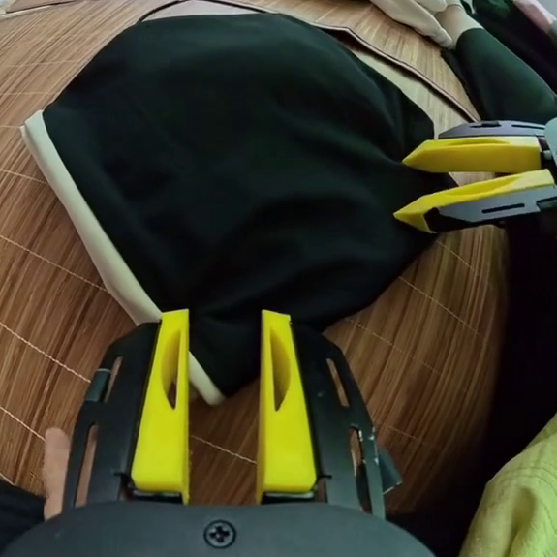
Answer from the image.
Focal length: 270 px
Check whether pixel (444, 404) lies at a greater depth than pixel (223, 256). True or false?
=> true
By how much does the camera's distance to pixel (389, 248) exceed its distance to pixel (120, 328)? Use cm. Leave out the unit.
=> 3.2
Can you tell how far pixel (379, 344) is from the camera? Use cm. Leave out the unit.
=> 22.9
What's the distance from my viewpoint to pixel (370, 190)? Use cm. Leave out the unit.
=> 21.9
